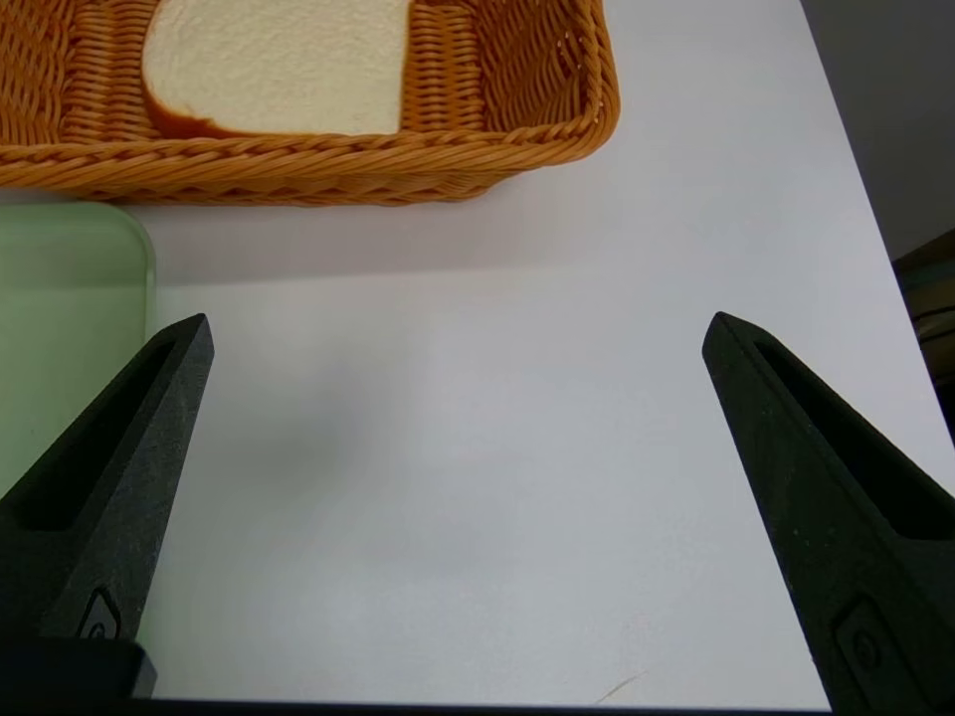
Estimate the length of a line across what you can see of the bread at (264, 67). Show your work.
Actual size ≈ 12.9 cm
Endpoints: (142, 67), (403, 67)
Size in pixels = 403 - 142 = 261 px
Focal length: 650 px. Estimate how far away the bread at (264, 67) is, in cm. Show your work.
Depth = focal length × actual size / size in pixels = 650 × 12.9 / 261 = 32.1 cm
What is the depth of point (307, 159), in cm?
25.1
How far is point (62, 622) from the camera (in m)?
0.063
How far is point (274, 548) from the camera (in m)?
0.287
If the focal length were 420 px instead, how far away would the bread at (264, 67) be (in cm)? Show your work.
Depth = focal length × actual size / size in pixels = 420 × 12.9 / 261 = 20.8 cm
